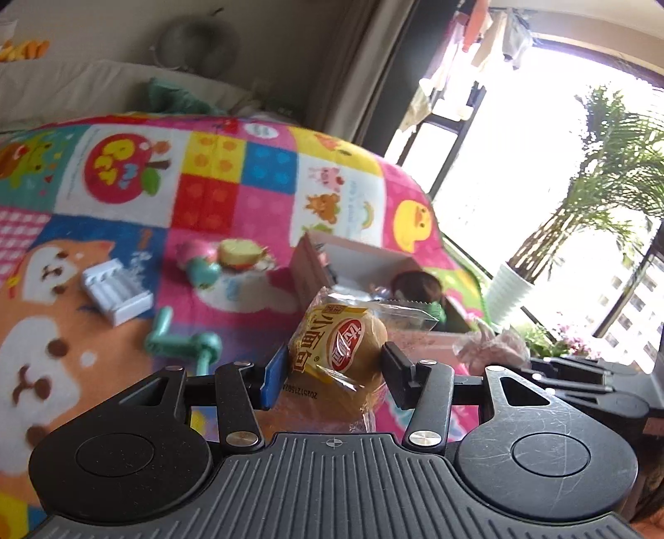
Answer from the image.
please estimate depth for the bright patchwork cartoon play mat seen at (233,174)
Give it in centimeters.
47.1 centimeters from the camera.

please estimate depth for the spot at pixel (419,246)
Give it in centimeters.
68.3 centimeters from the camera.

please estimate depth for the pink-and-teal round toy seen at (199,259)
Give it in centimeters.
33.2 centimeters from the camera.

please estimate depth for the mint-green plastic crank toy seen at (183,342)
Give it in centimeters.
23.7 centimeters from the camera.

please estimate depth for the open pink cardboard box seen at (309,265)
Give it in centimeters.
38.0 centimeters from the camera.

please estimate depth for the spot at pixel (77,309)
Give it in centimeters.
22.4 centimeters from the camera.

